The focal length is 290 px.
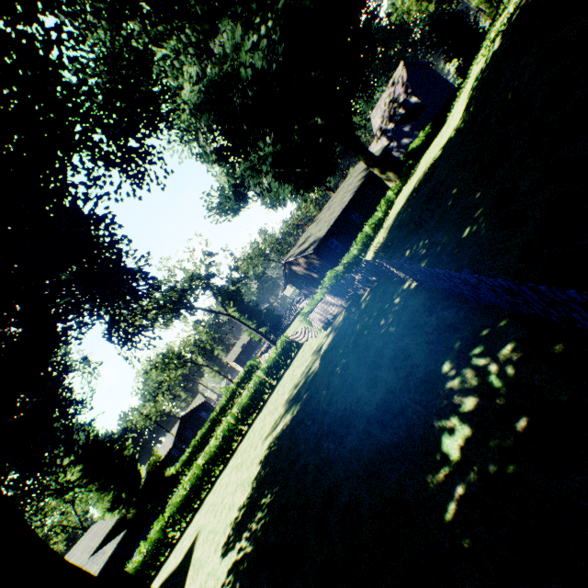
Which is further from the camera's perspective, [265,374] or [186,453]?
[186,453]

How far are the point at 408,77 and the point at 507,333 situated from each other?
62.6 meters

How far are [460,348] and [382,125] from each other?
6357cm

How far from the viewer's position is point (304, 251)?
1292 inches

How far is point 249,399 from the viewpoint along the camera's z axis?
84.9 ft

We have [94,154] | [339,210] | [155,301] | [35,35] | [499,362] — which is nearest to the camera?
[499,362]

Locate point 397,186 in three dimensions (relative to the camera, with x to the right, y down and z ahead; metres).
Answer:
(9.52, -9.94, 27.08)

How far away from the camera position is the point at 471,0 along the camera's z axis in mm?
62438

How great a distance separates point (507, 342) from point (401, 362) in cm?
313

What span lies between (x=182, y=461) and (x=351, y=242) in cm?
4049

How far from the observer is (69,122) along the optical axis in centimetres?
1185

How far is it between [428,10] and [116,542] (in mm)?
101417

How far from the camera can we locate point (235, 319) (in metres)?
40.9

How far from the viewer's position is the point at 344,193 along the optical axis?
38219mm

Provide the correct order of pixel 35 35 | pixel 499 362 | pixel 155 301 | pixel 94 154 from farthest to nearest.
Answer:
pixel 155 301 > pixel 94 154 > pixel 35 35 > pixel 499 362

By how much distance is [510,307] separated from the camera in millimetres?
5422

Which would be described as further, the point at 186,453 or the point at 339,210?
the point at 186,453

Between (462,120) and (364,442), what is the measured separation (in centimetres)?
1389

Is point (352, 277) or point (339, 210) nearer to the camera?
point (352, 277)

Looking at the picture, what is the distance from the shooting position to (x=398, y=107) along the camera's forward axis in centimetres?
5319

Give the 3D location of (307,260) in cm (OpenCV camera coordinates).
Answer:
(155, -390, 3419)

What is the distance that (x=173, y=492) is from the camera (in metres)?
42.8

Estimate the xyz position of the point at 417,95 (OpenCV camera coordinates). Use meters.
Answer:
(21.46, -34.55, 51.06)
